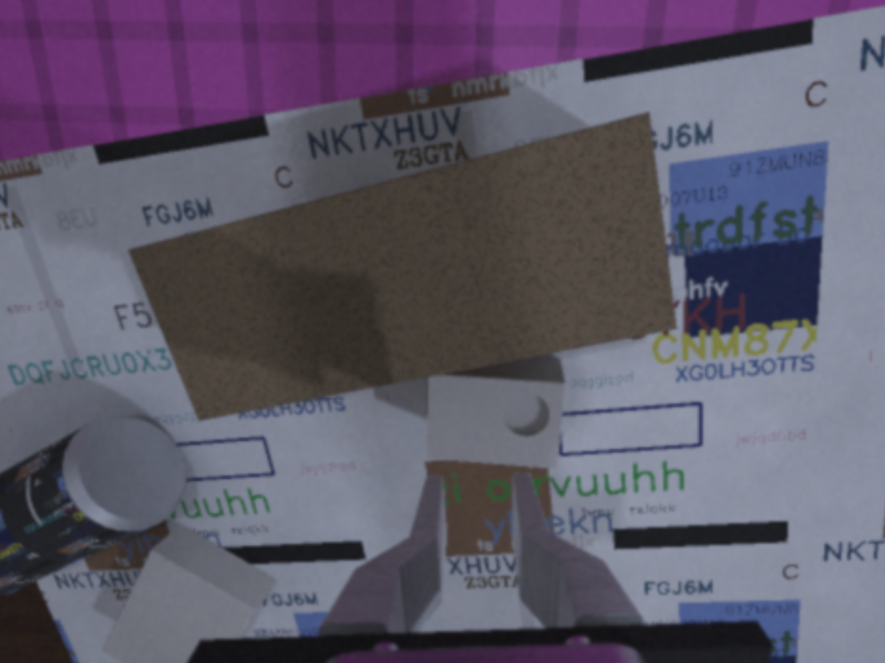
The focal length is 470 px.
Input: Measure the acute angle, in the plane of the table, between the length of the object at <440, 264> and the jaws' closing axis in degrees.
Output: 12 degrees
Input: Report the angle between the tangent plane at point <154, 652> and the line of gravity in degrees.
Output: 90 degrees
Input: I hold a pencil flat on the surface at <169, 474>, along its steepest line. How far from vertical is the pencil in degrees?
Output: 0 degrees
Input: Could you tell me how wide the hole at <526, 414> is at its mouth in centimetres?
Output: 2 centimeters
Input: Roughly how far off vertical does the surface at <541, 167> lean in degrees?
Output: 90 degrees
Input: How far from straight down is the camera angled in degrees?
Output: 17 degrees
